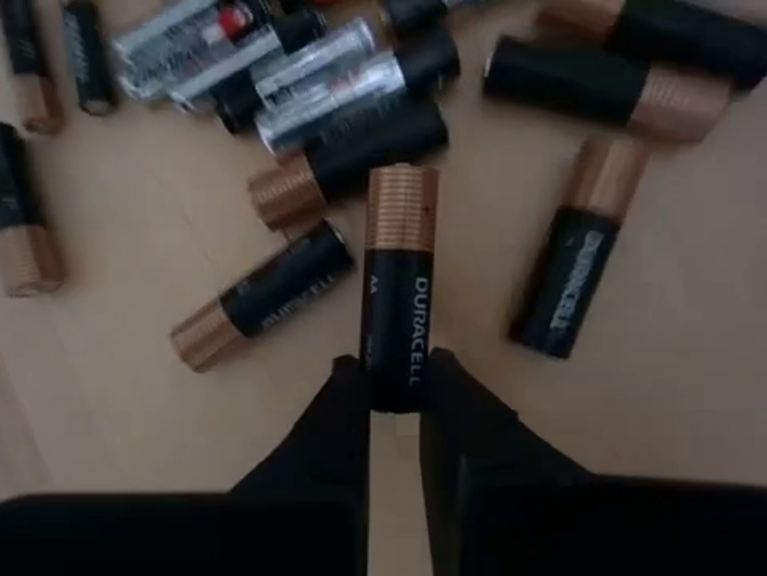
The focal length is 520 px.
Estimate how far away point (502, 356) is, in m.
0.122
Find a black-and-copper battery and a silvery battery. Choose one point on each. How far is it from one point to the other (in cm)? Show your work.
Black-and-copper battery: at (612, 160), depth ≈ 11.0 cm
Silvery battery: at (345, 95), depth ≈ 12.4 cm
Gap in the image plane ≈ 6.0 cm
Depth gap = 12.4 - 11.0 = 1.4 cm
Straight-line distance = √(gap in the image plane² + depth gap²) = √(6.0² + 1.4²) = 6.2 cm
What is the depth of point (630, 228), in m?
0.119
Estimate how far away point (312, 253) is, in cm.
12.3
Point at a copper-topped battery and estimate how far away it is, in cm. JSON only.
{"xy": [673, 31], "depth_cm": 10.9}
